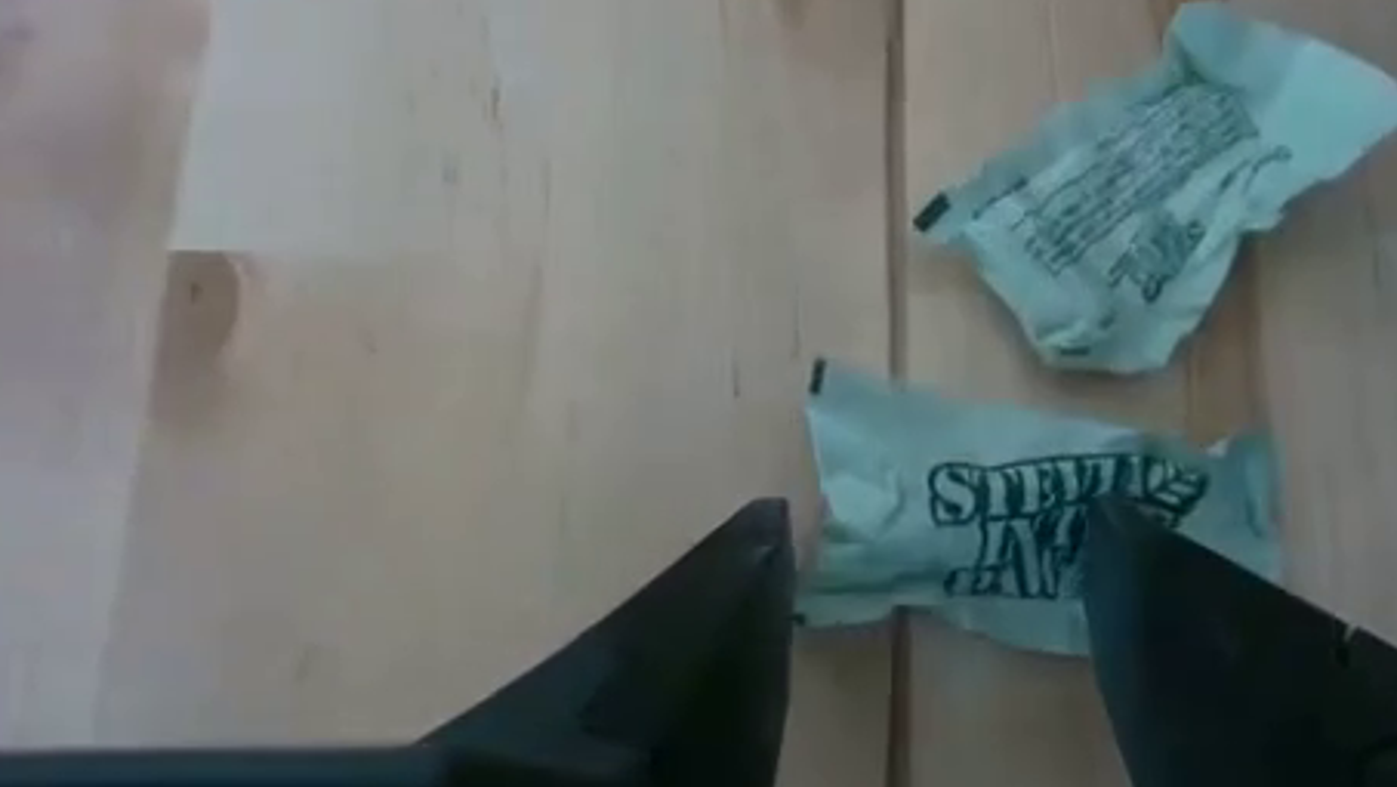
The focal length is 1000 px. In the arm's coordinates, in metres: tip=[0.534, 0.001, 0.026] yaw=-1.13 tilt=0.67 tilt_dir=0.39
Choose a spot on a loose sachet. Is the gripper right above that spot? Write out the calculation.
Loose sachet: at (1006, 523)
Spot straight below the gripper: (942, 544)
Error right in the image ≈ 0.006 m
Error up in the image ≈ 0.001 m
Image right, in the arm's axes = (cos(yaw), sin(yaw)) = (cos(-1.13), sin(-1.13)) = (0.427, -0.904)
Image up, in the arm's axes = (-sin(yaw), cos(yaw)) = (0.904, 0.427)
Move = error right * image right + error up * image up = 0.006 * (0.427, -0.904) + 0.001 * (0.904, 0.427) = (0.003, -0.005) m
Target = tip + move = (0.534, 0.001) + (0.003, -0.005) = (0.537, -0.004) m
Length of the move = sqrt(0.003^2 + (-0.005)^2) = 0.006 m
Lined up (within 0.02 m)? 0.006 < 0.02, so yes
